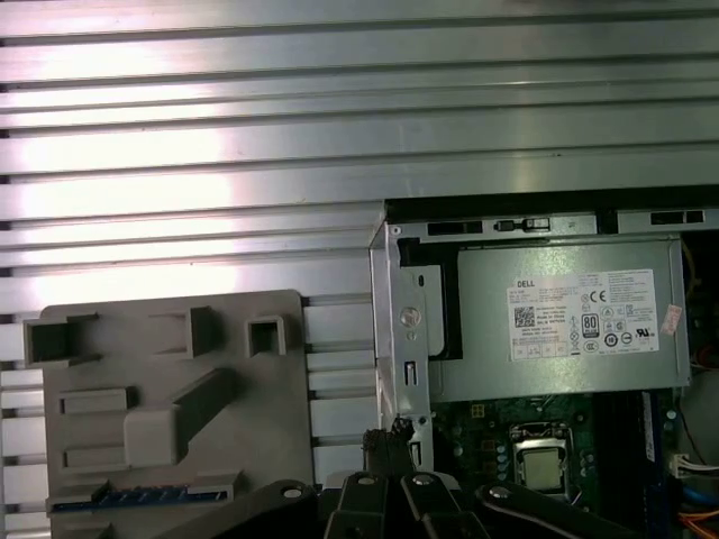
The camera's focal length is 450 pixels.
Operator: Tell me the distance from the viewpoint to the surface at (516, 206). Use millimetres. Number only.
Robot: 215
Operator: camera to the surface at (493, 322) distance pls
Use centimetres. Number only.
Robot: 22.4
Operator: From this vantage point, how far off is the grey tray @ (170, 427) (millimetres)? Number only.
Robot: 232
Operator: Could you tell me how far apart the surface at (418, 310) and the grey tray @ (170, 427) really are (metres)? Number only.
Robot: 0.144
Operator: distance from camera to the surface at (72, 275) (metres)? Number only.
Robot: 0.377
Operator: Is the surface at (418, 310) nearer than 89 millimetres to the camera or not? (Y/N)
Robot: N
